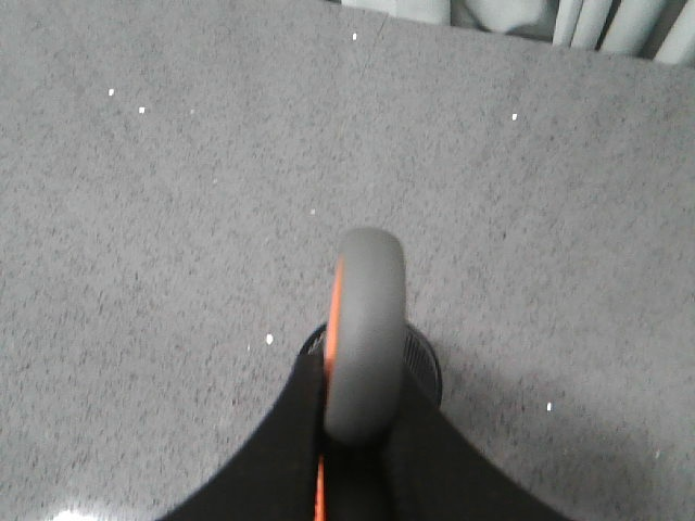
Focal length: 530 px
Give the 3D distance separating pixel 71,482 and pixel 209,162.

0.291 m

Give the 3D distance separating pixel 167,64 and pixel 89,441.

0.393 m

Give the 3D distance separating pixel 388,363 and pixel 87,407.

0.398 m

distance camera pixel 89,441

0.394 m

